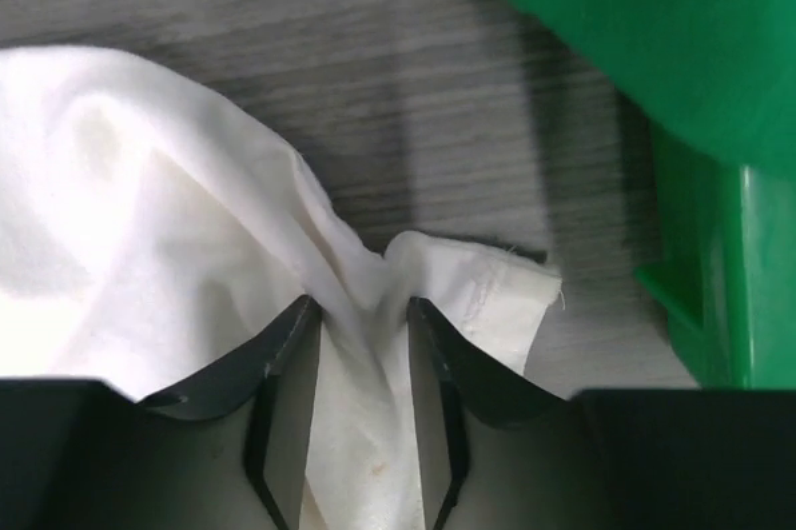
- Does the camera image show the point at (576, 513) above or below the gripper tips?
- Below.
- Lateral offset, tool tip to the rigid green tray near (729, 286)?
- Right: 0.06 meters.
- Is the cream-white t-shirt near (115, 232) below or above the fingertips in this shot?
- Above.
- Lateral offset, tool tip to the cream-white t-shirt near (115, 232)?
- Left: 0.07 meters.
